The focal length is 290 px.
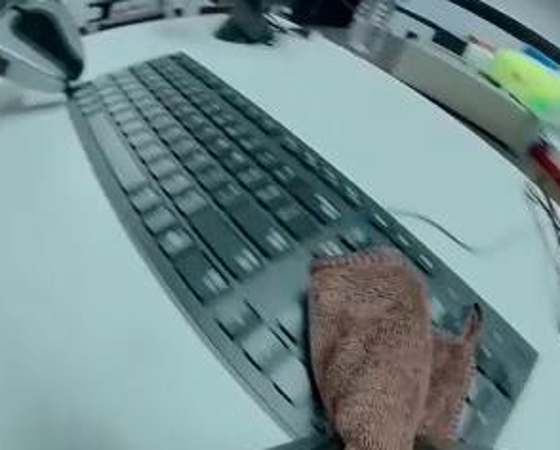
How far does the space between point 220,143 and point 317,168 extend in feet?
0.221

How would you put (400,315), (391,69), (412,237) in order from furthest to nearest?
(391,69) > (412,237) > (400,315)

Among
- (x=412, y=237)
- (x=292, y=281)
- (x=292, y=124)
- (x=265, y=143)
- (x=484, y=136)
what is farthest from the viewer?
(x=484, y=136)

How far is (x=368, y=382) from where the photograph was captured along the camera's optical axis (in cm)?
8.5

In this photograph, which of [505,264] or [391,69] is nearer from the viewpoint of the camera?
[505,264]

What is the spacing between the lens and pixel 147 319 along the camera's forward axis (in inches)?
5.49

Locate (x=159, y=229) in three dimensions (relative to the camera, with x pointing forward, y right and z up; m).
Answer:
(0.156, -0.063, -0.001)

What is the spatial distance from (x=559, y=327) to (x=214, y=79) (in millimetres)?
370

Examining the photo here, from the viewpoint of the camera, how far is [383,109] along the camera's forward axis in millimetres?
330

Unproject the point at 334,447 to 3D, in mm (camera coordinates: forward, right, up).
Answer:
(78, 14, -75)

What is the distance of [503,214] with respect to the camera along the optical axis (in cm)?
23.1

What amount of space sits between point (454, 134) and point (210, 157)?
0.982 ft

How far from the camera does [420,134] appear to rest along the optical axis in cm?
30.3

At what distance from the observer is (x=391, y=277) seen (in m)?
0.109

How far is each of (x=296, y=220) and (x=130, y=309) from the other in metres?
0.097

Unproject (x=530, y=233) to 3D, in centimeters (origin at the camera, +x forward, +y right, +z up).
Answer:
(21.9, 24.6, 0.5)

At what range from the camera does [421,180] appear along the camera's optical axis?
0.241 metres

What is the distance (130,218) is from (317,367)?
0.127 meters

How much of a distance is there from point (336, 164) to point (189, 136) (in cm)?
11.1

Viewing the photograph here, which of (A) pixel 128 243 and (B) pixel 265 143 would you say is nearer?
(A) pixel 128 243

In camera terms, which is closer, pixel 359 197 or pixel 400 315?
pixel 400 315

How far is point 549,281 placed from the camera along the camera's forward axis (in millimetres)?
178

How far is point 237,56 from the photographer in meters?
0.382
